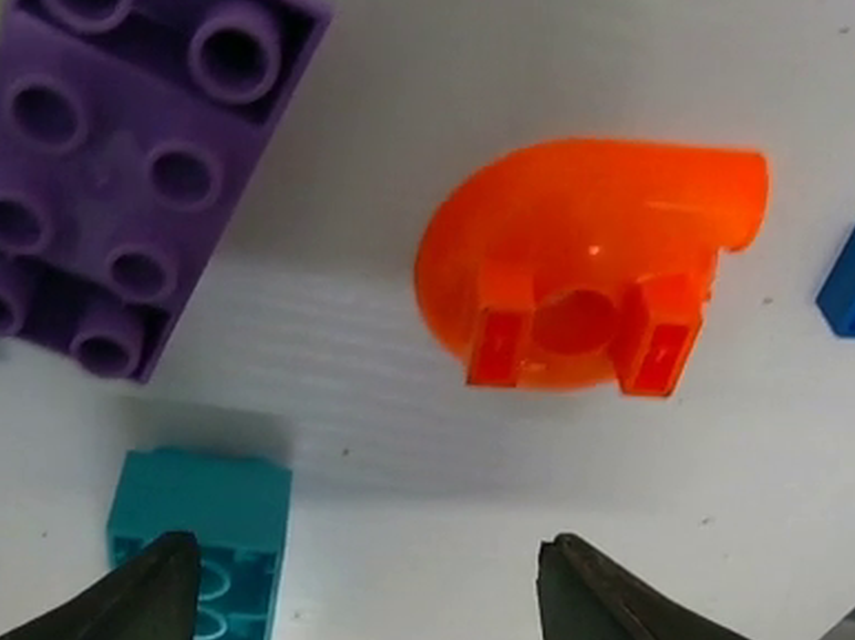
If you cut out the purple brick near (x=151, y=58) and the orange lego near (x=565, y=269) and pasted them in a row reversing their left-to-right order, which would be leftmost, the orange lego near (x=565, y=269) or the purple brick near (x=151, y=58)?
The orange lego
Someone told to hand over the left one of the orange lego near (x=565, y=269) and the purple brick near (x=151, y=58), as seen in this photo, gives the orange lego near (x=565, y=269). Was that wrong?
Yes
